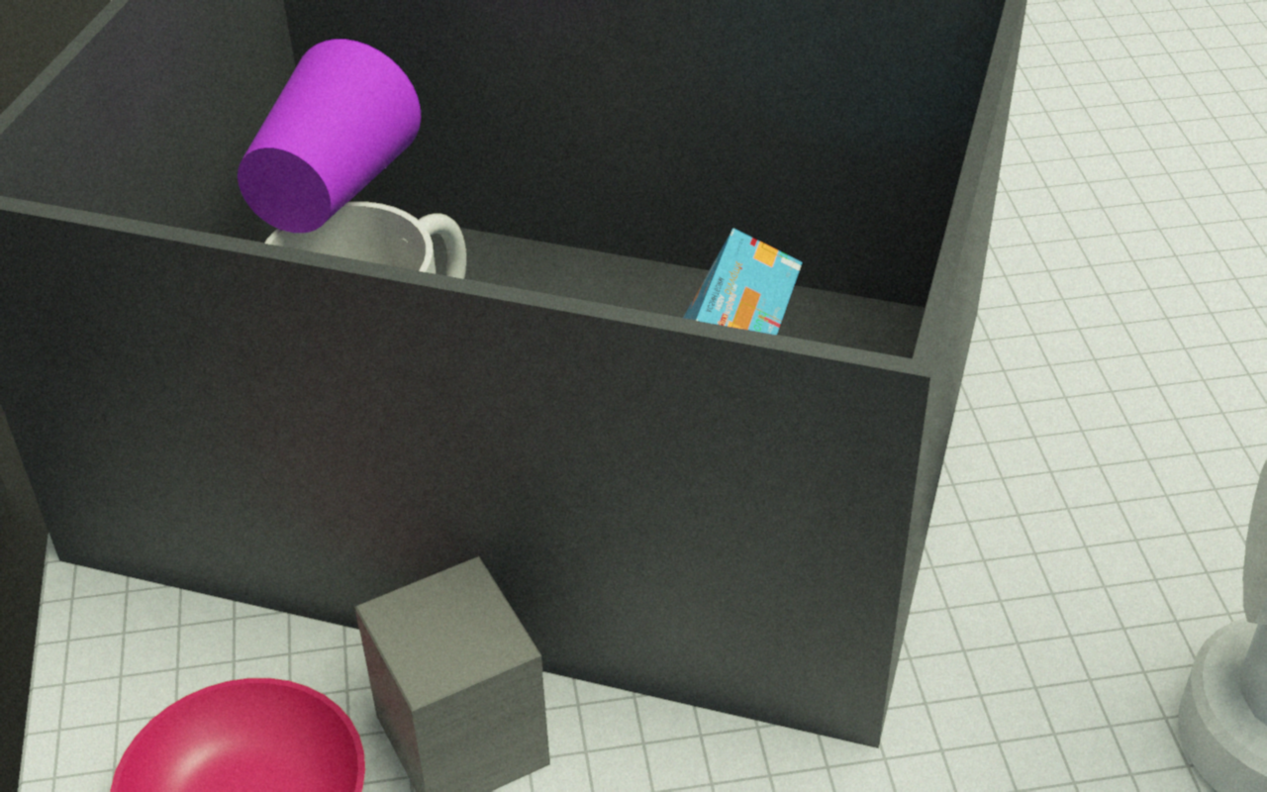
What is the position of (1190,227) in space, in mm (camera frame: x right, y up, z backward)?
(325, 99, -1007)

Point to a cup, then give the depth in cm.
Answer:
(328, 135), 82.6 cm

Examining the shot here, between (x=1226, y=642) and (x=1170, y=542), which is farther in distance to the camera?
(x=1170, y=542)

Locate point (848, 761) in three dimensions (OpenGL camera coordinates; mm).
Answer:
(93, -158, -743)

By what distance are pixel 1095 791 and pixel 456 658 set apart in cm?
27.6

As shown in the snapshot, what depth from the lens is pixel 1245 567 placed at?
69.2 cm

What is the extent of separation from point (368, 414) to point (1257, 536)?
0.355m

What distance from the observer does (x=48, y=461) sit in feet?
2.558

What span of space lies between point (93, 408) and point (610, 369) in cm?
24.8

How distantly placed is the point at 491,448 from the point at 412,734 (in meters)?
0.119

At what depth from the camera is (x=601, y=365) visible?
25.11 inches

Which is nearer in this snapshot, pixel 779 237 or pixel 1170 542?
pixel 1170 542

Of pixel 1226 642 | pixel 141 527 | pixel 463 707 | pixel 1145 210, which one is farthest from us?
pixel 1145 210

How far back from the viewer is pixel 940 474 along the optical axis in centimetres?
86.4

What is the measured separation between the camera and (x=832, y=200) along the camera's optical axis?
36.31 inches

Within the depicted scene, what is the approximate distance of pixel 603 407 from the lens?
0.653 metres

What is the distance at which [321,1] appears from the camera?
93.0 centimetres

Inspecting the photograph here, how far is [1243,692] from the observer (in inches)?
28.35
